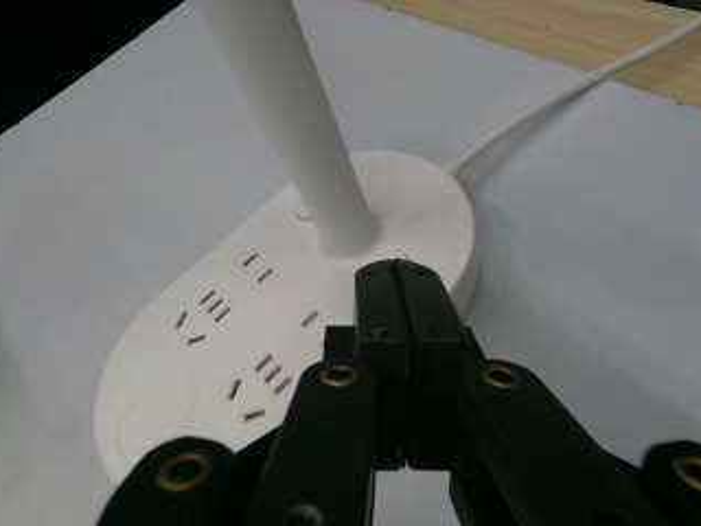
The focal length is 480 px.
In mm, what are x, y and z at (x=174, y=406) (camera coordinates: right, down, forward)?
(-68, 55, 180)

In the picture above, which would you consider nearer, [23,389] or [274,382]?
[274,382]

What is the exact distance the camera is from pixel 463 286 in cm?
18.2

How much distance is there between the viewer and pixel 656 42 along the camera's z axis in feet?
0.832

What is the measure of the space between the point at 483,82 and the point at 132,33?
1.292 feet

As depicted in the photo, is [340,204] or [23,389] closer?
[340,204]

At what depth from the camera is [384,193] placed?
0.208 metres

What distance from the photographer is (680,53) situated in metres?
0.251

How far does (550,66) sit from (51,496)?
0.330 m

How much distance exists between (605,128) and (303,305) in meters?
0.171

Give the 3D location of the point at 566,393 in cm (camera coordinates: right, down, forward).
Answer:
(7.9, 4.8, 17.4)

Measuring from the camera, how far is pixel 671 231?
0.643 feet

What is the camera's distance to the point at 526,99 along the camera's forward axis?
25.7 centimetres

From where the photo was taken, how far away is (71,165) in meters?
0.347

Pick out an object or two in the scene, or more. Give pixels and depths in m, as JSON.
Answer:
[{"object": "tube", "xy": [303, 121], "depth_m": 0.140}]

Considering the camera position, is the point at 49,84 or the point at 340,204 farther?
the point at 49,84

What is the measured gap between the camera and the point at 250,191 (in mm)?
278

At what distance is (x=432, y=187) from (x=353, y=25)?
0.196 m
